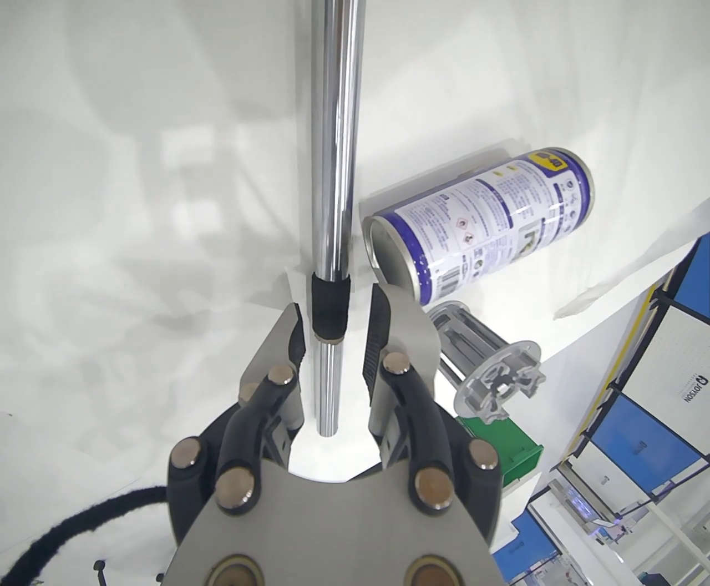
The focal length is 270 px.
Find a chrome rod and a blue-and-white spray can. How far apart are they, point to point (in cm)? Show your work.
Chrome rod: pixel (333, 139), depth: about 9.7 cm
Blue-and-white spray can: pixel (482, 212), depth: about 10.7 cm
Offset in the image plane: about 6.5 cm
Depth offset = 10.7 - 9.7 = 1.0 cm
Distance = sqrt(offset in the image plane^2 + depth offset^2) = sqrt(6.5^2 + 1.0^2) = 6.6 cm
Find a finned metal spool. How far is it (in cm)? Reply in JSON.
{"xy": [488, 360], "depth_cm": 13.6}
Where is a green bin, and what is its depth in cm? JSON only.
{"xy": [508, 447], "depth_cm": 118.7}
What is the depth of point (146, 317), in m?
0.12
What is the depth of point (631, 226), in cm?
21.4
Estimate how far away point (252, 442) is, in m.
0.07
